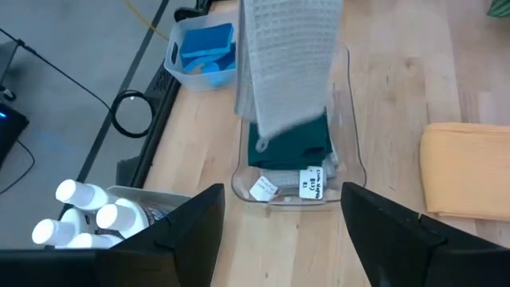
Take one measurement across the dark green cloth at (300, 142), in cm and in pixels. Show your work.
True size ~ 12.4 cm
Edges: (248, 150), (329, 139)
Size in pixels = sqrt((329 - 248)**2 + (150 - 139)**2) = 82 px
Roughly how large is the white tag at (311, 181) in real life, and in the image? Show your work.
True size ~ 4.8 cm
Edges: (311, 167), (311, 198)
Size in pixels = 198 - 167 = 31 px
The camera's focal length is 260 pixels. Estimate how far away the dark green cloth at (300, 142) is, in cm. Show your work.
Depth = focal length * true size / size in pixels = 260 * 12.4 / 82 = 39.3 cm
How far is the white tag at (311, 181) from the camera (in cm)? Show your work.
Depth = focal length * true size / size in pixels = 260 * 4.8 / 31 = 40.3 cm
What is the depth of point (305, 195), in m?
0.391
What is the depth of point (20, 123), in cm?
191.2
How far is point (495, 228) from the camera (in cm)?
33.7
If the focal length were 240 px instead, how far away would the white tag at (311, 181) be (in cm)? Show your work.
Depth = focal length * true size / size in pixels = 240 * 4.8 / 31 = 37.2 cm
